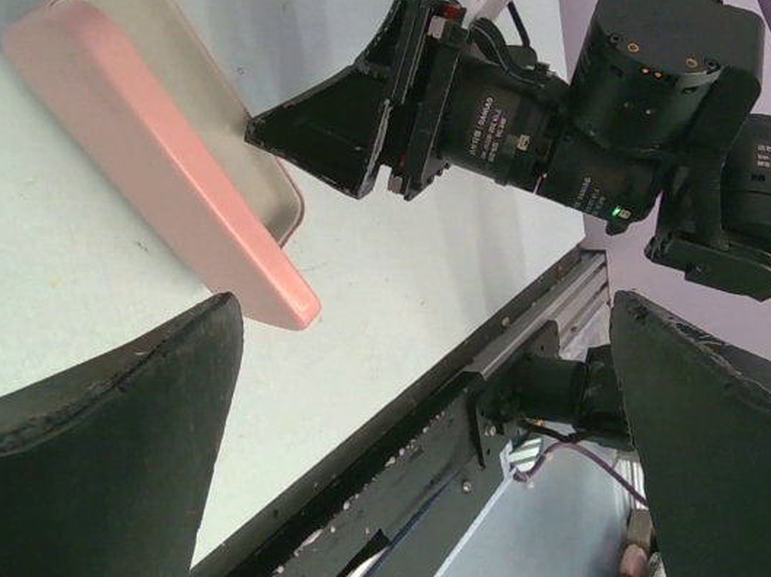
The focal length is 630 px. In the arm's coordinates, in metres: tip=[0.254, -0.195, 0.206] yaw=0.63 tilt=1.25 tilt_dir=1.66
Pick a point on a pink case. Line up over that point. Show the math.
Pink case: pixel (70, 48)
Spot straight below the gripper: (27, 293)
Offset right in the picture ~ -0.016 m (measured parallel to the ground, though from here the point appears right of the landing spot)
Offset up in the picture ~ 0.087 m
Picture right, in the arm's axes = (cos(yaw), sin(yaw)) = (cos(0.63), sin(0.63)) = (0.808, 0.589)
Picture up, in the arm's axes = (-sin(yaw), cos(yaw)) = (-0.589, 0.808)
Move = offset right * picture right + offset up * picture up = -0.016 * (0.808, 0.589) + 0.087 * (-0.589, 0.808) = (-0.064, 0.061) m
New position = tip + move = (0.254, -0.195) + (-0.064, 0.061) = (0.190, -0.134) m
Distance to move = sqrt((-0.064)**2 + 0.061**2) = 0.088 m
Lined up before moving (within 0.02 m)? 0.088 >= 0.02, so no
